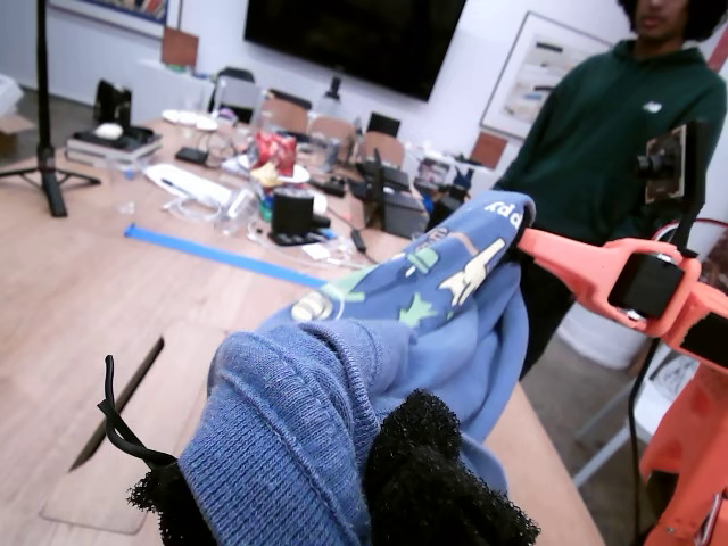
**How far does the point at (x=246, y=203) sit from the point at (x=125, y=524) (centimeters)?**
73.0 cm

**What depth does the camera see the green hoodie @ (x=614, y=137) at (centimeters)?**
97.8 cm

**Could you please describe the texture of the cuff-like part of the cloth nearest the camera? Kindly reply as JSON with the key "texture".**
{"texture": "ribbed knit"}

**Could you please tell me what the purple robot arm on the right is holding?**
The robot arm on the right is actually orange-red, and it is holding part of a piece of printed fabric.

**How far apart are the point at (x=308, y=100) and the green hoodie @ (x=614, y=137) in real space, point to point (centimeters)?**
277.8 cm

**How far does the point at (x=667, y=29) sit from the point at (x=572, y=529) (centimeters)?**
107.5 cm

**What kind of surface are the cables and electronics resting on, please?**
They are resting on a light wood-coloured table.

